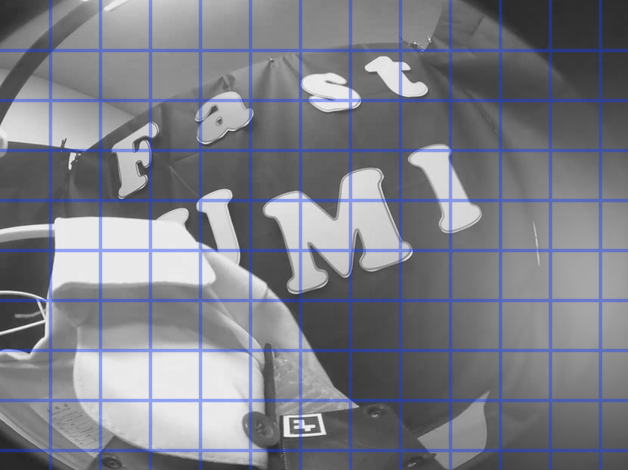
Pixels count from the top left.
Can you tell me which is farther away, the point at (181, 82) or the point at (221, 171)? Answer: The point at (181, 82) is further away.
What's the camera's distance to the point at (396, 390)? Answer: 61.8 cm from the camera.
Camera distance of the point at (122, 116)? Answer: About 168.9 cm.
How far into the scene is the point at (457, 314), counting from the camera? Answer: 63.0 cm, roughly.
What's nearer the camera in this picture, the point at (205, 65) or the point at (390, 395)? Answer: The point at (390, 395) is the nearer one.
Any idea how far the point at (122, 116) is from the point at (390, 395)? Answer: approx 326.6 cm
